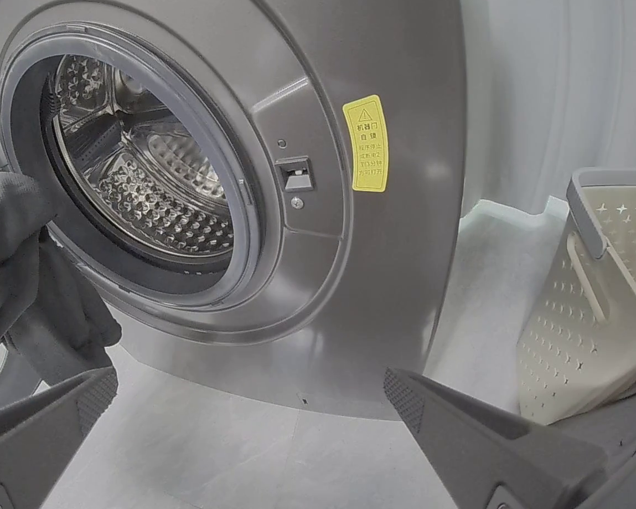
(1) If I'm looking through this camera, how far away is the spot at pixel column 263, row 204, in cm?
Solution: roughly 20.0 cm
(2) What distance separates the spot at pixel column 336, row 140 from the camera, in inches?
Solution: roughly 6.1 in
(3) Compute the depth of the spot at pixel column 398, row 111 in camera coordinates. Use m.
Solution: roughly 0.136 m
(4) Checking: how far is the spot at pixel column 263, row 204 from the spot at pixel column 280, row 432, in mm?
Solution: roughly 466 mm
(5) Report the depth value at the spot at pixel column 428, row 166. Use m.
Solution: roughly 0.155 m
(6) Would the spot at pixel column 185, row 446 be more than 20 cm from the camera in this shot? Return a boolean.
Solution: true
